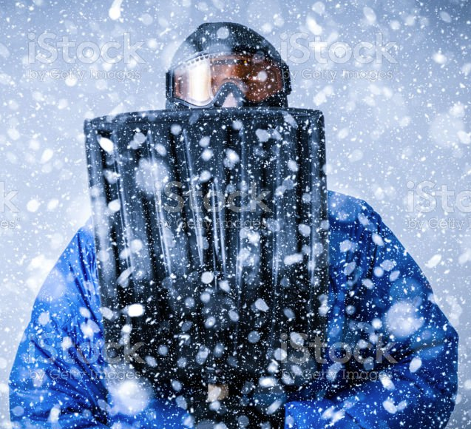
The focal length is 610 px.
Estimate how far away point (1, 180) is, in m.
1.117
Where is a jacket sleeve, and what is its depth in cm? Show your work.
Pixel: (63, 349)
Endpoints: (51, 426), (80, 229)
Size in the image = sqrt((80 - 51)^2 + (426 - 229)^2) = 199 px
True size: about 29.7 cm
Depth = focal length * true size / size in the image = 610 * 29.7 / 199 = 91.0 cm
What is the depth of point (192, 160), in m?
0.881
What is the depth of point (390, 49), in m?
1.148
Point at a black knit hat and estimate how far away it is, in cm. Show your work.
Pixel: (227, 44)
Endpoints: (178, 47), (285, 62)
Size in the image = sqrt((285 - 178)^2 + (62 - 47)^2) = 108 px
True size: about 18.4 cm
Depth = focal length * true size / size in the image = 610 * 18.4 / 108 = 103.9 cm
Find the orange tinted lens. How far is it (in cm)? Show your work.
Pixel: (224, 72)
Endpoints: (174, 80), (281, 75)
Size in the image = sqrt((281 - 174)^2 + (80 - 75)^2) = 107 px
True size: about 18.0 cm
Depth = focal length * true size / size in the image = 610 * 18.0 / 107 = 102.6 cm
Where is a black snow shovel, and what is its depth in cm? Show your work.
Pixel: (214, 252)
Endpoints: (191, 110), (240, 425)
Size in the image = sqrt((240 - 191)^2 + (425 - 110)^2) = 319 px
True size: about 45.9 cm
Depth = focal length * true size / size in the image = 610 * 45.9 / 319 = 87.8 cm
